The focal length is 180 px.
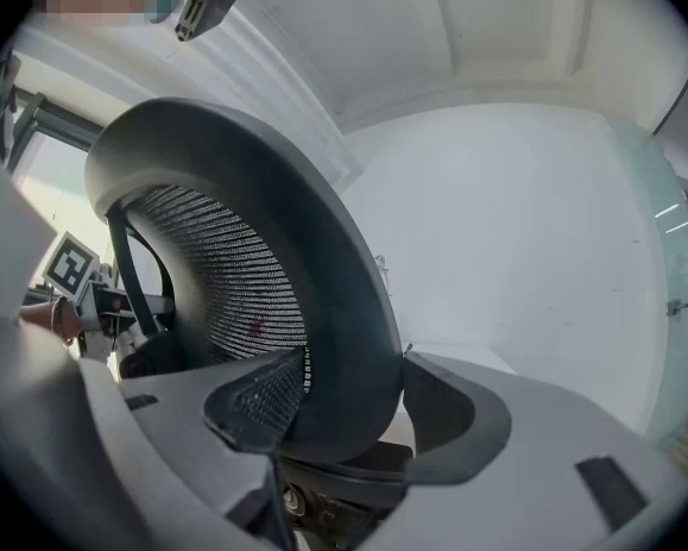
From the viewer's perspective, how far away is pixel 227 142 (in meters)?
0.07

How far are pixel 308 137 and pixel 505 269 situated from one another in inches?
51.34

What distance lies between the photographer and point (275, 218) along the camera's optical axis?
8.1cm

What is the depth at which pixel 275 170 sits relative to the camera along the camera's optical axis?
72 millimetres

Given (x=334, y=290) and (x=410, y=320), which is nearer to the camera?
(x=334, y=290)

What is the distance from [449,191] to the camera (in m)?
0.85

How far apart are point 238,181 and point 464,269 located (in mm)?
946

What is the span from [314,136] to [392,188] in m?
0.58

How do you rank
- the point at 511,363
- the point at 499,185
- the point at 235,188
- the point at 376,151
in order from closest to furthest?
the point at 235,188
the point at 511,363
the point at 499,185
the point at 376,151

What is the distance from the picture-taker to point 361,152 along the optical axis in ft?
3.95

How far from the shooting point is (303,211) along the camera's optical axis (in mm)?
78

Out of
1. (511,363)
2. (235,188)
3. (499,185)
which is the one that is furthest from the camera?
(499,185)

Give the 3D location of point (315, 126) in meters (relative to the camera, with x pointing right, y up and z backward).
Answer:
(-0.180, 0.872, -0.866)

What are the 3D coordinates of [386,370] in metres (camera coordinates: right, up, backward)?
(0.023, -0.053, -0.091)

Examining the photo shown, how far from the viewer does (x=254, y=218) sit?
0.274 ft

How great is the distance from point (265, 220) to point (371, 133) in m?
1.58

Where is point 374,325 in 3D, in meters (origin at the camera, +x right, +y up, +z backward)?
(0.015, -0.025, -0.088)

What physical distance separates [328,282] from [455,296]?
0.89 metres

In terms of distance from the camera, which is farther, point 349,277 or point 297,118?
point 297,118

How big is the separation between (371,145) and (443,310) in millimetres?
1254

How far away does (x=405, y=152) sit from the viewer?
1.01m

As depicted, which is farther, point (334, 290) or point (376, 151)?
point (376, 151)

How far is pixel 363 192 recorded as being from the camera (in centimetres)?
113.8
